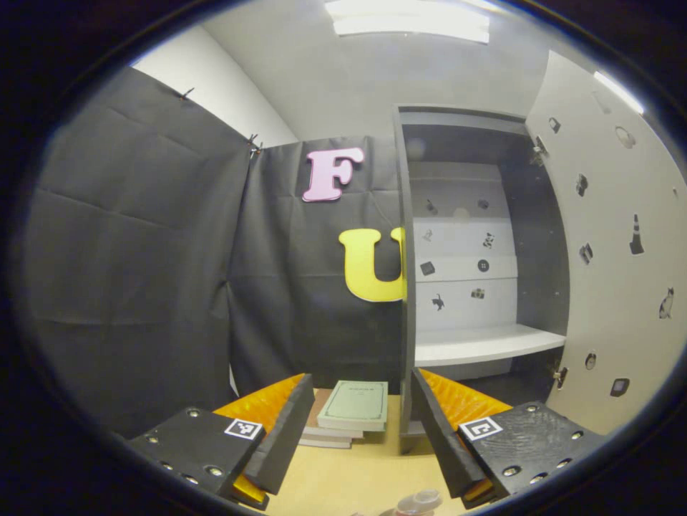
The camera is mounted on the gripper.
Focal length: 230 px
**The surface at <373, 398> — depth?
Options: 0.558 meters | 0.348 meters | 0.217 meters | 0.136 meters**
0.558 meters

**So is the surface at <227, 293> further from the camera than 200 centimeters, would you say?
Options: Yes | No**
No

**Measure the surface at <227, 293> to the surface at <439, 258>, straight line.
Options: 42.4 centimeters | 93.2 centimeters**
93.2 centimeters

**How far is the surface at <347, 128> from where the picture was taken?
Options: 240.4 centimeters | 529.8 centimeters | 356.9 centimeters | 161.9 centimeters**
240.4 centimeters

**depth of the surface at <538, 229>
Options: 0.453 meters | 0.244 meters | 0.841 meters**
0.453 meters

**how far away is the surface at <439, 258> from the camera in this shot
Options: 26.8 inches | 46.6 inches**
26.8 inches

